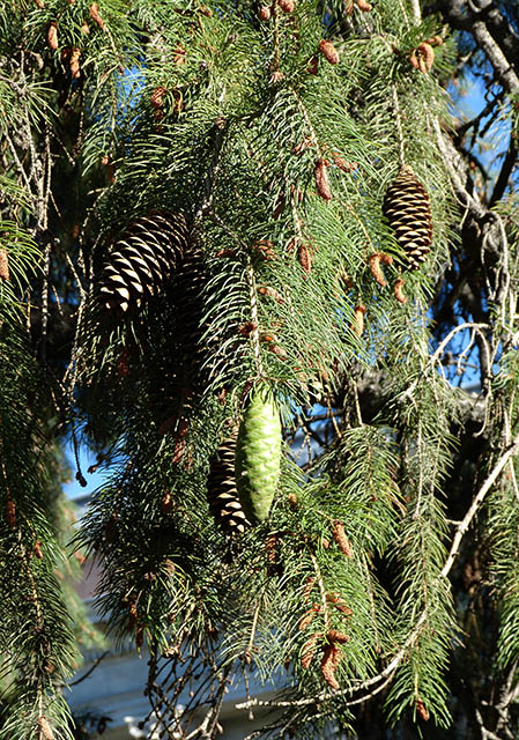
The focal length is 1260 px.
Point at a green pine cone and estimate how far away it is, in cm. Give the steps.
Pixel: (258, 456)
Edge pixels: (253, 523), (262, 389)
Apparent span = √((262 - 253)² + (523 - 389)²) = 134 px
Actual span ≈ 11.4 cm
Distance from the camera = focal length · actual span / apparent span = 1260 · 11.4 / 134 = 107.2 cm
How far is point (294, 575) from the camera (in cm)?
126.1
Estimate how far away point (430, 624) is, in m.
1.551
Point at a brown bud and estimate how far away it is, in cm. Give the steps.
Pixel: (331, 665)
Edge pixels: (331, 687), (332, 644)
Apparent span = √((332 - 331)² + (687 - 644)²) = 43 px
Actual span ≈ 4.0 cm
Distance from the camera = focal length · actual span / apparent span = 1260 · 4.0 / 43 = 117.2 cm
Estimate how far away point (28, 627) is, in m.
1.458
